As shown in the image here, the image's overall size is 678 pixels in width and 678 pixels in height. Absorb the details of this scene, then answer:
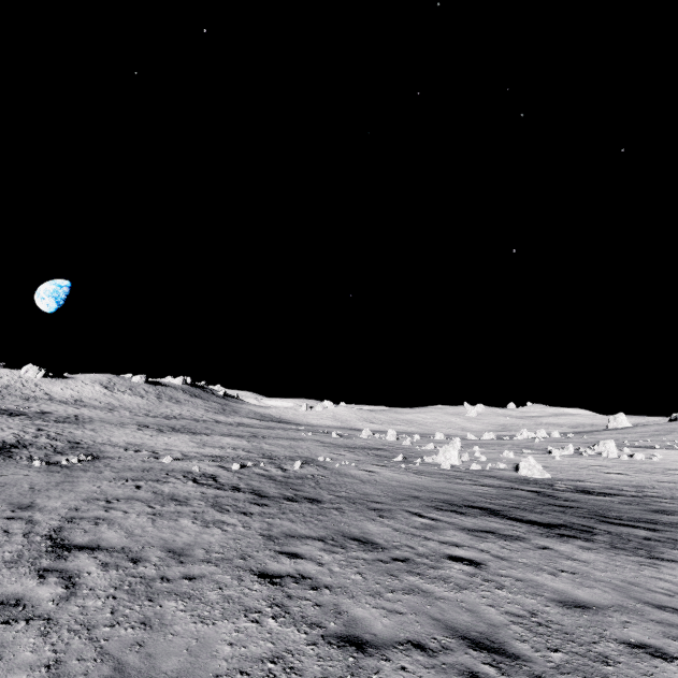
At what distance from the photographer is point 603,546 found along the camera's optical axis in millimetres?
9166

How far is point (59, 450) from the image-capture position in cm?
1993

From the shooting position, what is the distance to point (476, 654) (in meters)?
4.37

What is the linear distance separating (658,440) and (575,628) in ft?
156

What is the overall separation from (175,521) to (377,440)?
37247 millimetres

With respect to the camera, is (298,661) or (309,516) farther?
(309,516)

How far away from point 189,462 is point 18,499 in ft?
27.8

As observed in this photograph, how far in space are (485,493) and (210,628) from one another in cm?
1401

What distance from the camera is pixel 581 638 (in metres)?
4.89

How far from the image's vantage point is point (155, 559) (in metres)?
6.49

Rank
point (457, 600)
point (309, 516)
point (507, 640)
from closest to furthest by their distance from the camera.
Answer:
point (507, 640), point (457, 600), point (309, 516)

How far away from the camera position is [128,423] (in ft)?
119

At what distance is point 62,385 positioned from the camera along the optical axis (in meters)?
65.5

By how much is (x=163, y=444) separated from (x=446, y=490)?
19999 mm

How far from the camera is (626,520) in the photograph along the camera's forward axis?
12294 millimetres

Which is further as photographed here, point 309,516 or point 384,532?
point 309,516

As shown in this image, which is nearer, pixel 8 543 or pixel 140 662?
pixel 140 662

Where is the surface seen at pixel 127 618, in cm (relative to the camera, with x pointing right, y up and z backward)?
(-287, -380, -462)

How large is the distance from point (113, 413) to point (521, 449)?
2050 inches

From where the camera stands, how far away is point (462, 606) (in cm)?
554

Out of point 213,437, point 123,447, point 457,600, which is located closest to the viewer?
point 457,600

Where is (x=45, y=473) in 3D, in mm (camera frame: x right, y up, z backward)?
(-11987, -5549, -14013)

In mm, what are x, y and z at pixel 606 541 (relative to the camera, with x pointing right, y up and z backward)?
(7573, -5762, -9672)
